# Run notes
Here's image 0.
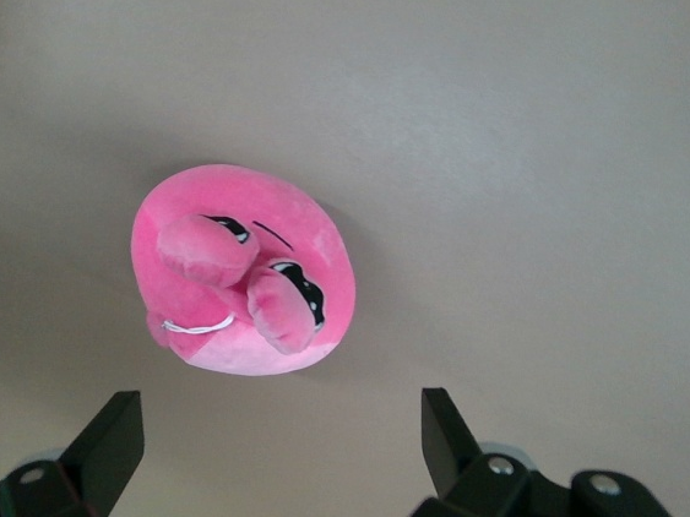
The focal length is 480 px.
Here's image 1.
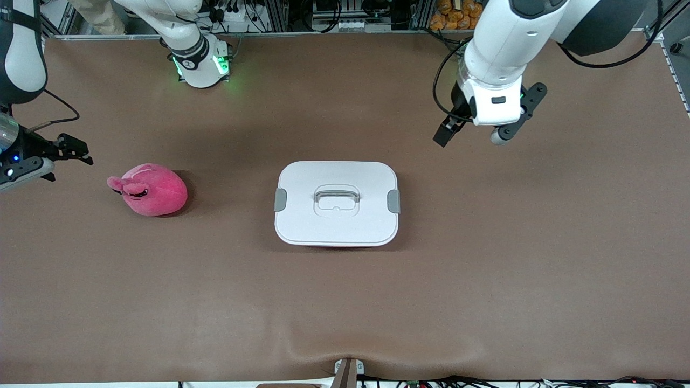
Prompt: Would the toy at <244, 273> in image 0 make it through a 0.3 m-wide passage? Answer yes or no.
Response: Yes.

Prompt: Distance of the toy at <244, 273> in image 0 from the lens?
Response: Roughly 0.267 m from the viewpoint.

